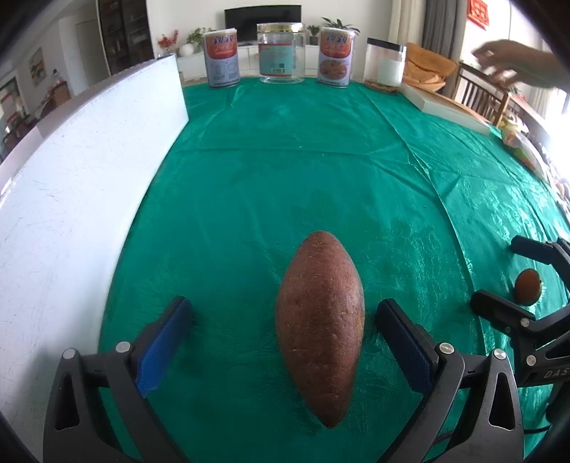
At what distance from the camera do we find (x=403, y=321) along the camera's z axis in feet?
0.27

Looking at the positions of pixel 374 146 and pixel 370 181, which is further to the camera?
pixel 374 146

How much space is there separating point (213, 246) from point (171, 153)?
13.9cm

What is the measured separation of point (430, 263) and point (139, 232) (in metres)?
0.21

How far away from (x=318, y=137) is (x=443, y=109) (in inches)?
12.43

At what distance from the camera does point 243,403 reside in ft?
0.27

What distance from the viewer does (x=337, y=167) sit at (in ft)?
0.61

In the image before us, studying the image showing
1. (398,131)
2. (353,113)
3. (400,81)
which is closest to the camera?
(398,131)

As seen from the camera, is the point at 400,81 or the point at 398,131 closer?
the point at 398,131

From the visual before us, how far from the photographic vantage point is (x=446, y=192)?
0.573 feet

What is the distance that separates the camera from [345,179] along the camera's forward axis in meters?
0.18

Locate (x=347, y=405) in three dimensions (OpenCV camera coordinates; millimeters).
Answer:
(25, 69, 66)

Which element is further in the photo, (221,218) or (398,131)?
(398,131)

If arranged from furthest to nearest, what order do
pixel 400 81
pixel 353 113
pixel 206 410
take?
pixel 400 81 → pixel 353 113 → pixel 206 410

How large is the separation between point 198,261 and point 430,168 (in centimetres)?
23.7

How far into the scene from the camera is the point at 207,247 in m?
0.14

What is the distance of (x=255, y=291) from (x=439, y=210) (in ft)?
0.54

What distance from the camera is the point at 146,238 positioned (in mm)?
140

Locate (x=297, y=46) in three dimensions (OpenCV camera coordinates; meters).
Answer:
(0.023, -0.337, 0.301)

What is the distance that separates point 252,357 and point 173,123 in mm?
247

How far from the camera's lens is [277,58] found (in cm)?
31.1

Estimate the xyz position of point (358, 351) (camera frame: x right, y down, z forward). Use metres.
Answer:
(0.030, 0.049, 0.078)

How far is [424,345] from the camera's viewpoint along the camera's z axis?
0.216 ft
